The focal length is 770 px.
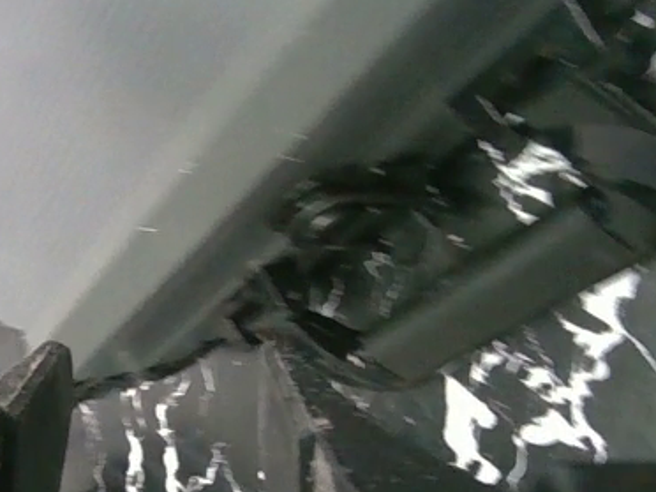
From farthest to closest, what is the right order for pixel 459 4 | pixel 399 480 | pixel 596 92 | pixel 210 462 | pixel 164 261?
pixel 210 462 > pixel 164 261 > pixel 596 92 > pixel 459 4 > pixel 399 480

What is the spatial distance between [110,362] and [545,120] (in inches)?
6.57

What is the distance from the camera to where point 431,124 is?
0.20 meters

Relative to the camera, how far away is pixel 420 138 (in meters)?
0.21

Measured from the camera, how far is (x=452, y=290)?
241 millimetres

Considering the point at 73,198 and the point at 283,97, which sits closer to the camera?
the point at 283,97

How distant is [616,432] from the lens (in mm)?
237

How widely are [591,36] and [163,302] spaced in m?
0.14

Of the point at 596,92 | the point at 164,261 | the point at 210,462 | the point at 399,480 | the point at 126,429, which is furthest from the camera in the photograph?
the point at 126,429

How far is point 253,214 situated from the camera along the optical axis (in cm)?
20.6

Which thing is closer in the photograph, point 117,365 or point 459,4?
point 459,4

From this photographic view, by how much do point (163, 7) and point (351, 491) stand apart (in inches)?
5.65

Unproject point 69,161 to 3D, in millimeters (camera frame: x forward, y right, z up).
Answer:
(224, -79, 26)

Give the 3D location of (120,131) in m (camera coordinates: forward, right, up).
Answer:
(0.204, -0.057, 0.031)

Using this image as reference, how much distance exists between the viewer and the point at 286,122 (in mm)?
175

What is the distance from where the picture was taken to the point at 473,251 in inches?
9.98

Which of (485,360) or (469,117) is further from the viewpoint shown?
(485,360)

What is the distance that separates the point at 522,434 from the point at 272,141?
0.14m

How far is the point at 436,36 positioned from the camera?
0.545 ft

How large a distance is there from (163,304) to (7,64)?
0.10 m

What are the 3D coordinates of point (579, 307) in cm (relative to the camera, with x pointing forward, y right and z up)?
(23.8, 7.2, -1.8)

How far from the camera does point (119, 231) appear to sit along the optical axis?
0.697 ft

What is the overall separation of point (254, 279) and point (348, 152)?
6.7 cm
